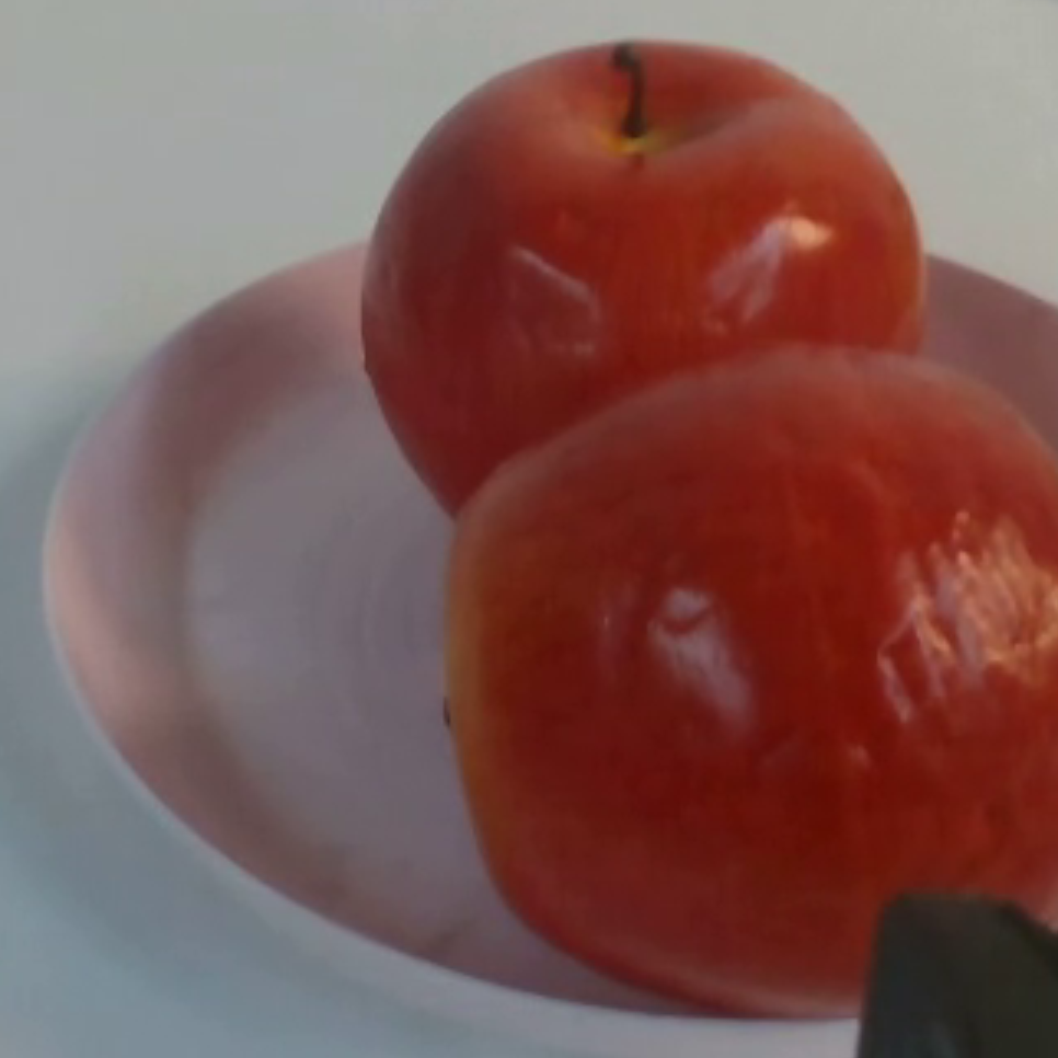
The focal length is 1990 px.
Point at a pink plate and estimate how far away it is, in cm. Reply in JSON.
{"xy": [248, 543], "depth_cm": 32.5}
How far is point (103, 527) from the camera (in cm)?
31.3
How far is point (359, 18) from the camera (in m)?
0.466
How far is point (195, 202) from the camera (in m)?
0.407
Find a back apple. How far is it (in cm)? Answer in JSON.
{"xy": [625, 215], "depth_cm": 26.4}
